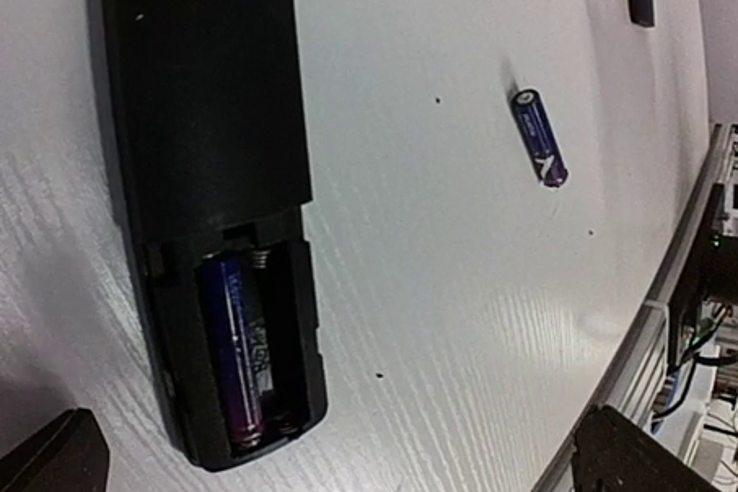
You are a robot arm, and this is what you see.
Suppose each object is pasted where the other one was. Is the loose battery at pixel (540, 136) now to the left or right of the seated battery at pixel (237, 346)?
A. left B. right
A
Were the photo printed and hung upside down on a wall, which of the loose battery at pixel (540, 136) or the seated battery at pixel (237, 346) would be seen nearer the ceiling?
A. the loose battery B. the seated battery
B
In the camera view, is neither 'the gripper is right of the loose battery at pixel (540, 136)' nor 'the loose battery at pixel (540, 136) is left of the gripper' false?
A. yes B. no
B
A person stands in front of the camera, facing it. Which of their hands, right or left, is farther from the seated battery at pixel (237, 346)?
A. right B. left
B
